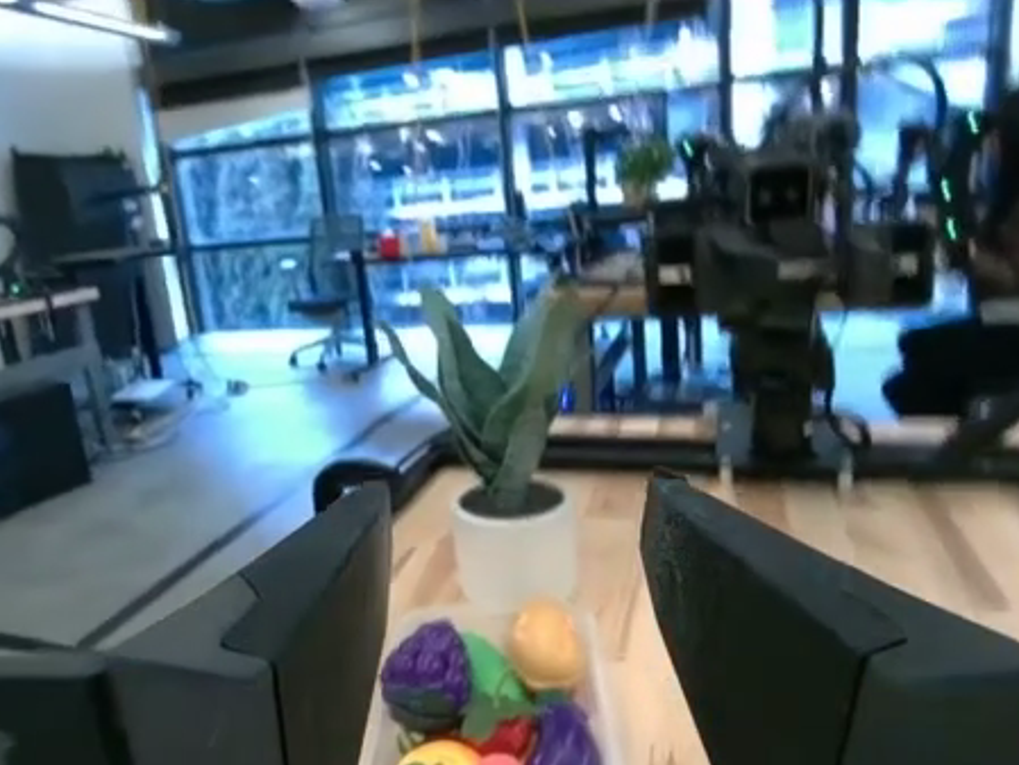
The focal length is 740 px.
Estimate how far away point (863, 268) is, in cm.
46.7
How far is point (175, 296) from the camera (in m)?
4.918
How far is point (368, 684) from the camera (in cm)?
9.0
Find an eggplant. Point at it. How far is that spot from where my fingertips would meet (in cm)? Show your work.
Where the fingertips would meet: pixel (511, 511), depth ≈ 11.0 cm
Eggplant: pixel (563, 716), depth ≈ 35.4 cm
Ahead = object depth − fingertip depth = 35.4 − 11.0 = 24.4 cm
Right of the fingertips ≈ 4.8 cm
Down from the fingertips ≈ 14.2 cm
Distance = √(ahead² + right² + down²) = √(24.4² + 4.8² + 14.2²) = 28.6 cm
